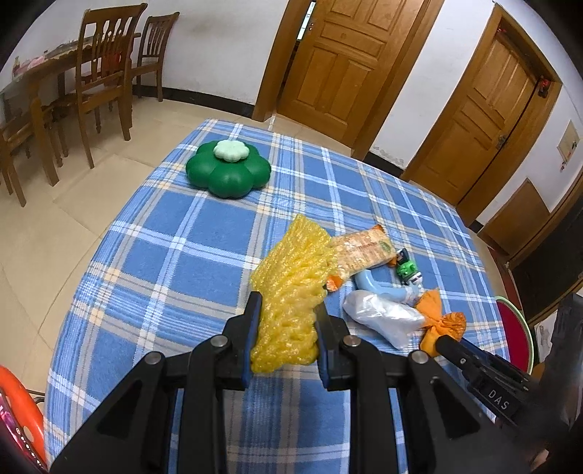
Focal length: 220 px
Give me the direct distance from the surface at (122, 248) to the surface at (255, 192). Use centimetres. Digits only.
14.8

The surface at (122, 248) and the surface at (311, 129): which of them is farther from the lens?
surface at (311, 129)

How far off is the surface at (255, 192) from whoever took this picture in centimetres? Digits only.
23.9

What's the camera's distance to the surface at (164, 250) in centimetres? Digits only.
16.5

depth from camera for the surface at (207, 309)
Use centimetres. Digits only.
14.8

